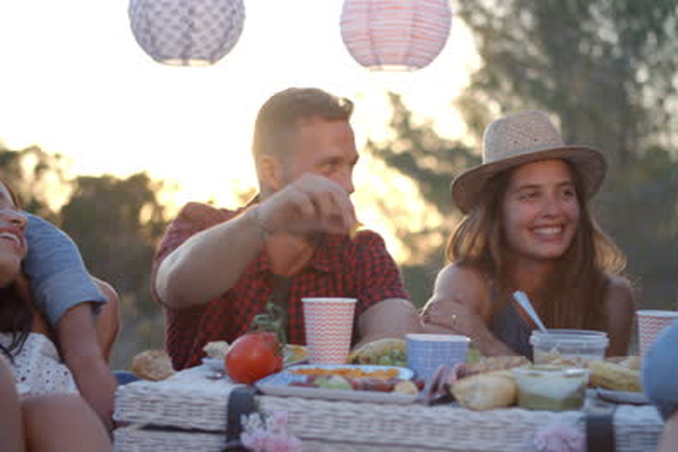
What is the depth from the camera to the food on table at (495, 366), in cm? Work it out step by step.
Opposite edges: (461, 368), (529, 359)
Real size across the line of sight ≈ 15.5 cm
Apparent size = √((529 - 461)² + (368 - 359)²) = 69 px
Focal length ≈ 960 px
Depth = focal length × real size / apparent size = 960 × 15.5 / 69 = 215.7 cm
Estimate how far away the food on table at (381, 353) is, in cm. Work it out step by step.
Opposite edges: (349, 354), (406, 354)
Real size across the line of sight ≈ 14.3 cm
Apparent size = 406 - 349 = 57 px
Depth = focal length × real size / apparent size = 960 × 14.3 / 57 = 240.8 cm
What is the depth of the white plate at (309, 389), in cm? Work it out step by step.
Opposite edges: (255, 385), (418, 395)
Real size across the line of sight ≈ 33.4 cm
Apparent size = √((418 - 255)² + (395 - 385)²) = 163 px
Depth = focal length × real size / apparent size = 960 × 33.4 / 163 = 196.7 cm
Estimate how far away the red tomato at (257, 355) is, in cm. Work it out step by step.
Opposite edges: (224, 359), (283, 358)
Real size across the line of sight ≈ 12.9 cm
Apparent size = √((283 - 224)² + (359 - 358)²) = 59 px
Depth = focal length × real size / apparent size = 960 × 12.9 / 59 = 209.9 cm
